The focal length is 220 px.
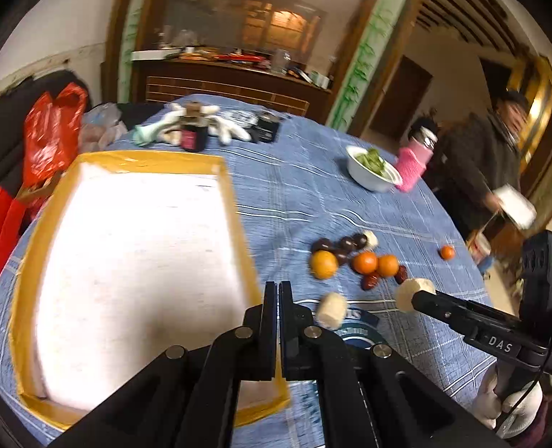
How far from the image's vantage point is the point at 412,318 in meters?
0.249

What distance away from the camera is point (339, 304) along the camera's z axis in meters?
0.220

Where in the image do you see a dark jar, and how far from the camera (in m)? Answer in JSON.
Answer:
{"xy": [194, 132], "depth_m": 0.348}

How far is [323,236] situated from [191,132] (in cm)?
28.4

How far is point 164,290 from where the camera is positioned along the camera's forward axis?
0.187 m

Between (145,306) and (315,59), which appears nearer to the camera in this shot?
(145,306)

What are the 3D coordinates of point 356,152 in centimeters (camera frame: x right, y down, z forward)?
(18.7, -16.8, 47.7)

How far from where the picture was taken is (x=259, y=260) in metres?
0.250

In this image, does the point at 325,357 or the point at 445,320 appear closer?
the point at 325,357

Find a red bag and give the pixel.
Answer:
[51, 132]

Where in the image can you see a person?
(494,150)

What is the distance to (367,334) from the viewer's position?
0.217 metres

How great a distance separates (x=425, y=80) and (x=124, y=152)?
17.965 ft

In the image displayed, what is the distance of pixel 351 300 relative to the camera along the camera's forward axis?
0.246m

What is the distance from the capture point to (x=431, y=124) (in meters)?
2.297

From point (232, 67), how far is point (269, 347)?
125.6 cm

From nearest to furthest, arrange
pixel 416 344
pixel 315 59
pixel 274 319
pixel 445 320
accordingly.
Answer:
pixel 274 319, pixel 445 320, pixel 416 344, pixel 315 59

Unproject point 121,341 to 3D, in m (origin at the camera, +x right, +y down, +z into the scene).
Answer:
(-0.133, 0.100, 0.136)

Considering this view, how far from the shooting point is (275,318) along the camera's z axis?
90 mm

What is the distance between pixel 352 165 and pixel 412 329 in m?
0.350
